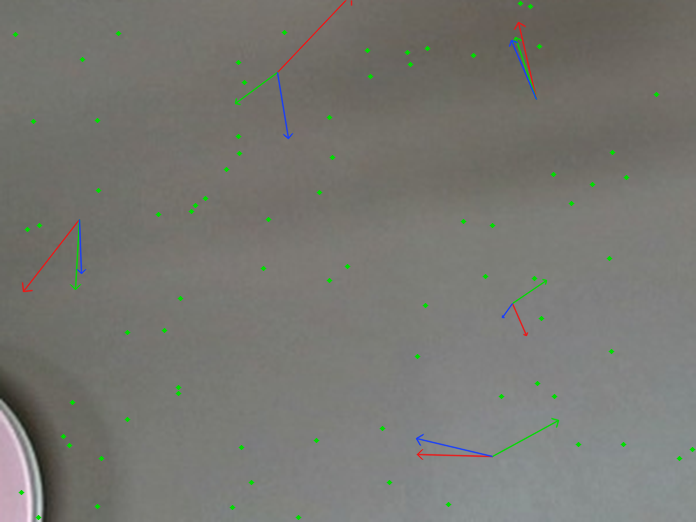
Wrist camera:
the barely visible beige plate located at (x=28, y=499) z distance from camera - 0.599m
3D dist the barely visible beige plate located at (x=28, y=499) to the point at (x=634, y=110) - 0.458m
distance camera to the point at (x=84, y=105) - 0.658m
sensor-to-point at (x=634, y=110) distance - 0.580m
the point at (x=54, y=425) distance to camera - 0.629m
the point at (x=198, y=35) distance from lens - 0.649m
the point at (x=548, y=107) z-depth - 0.591m
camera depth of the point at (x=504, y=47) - 0.604m
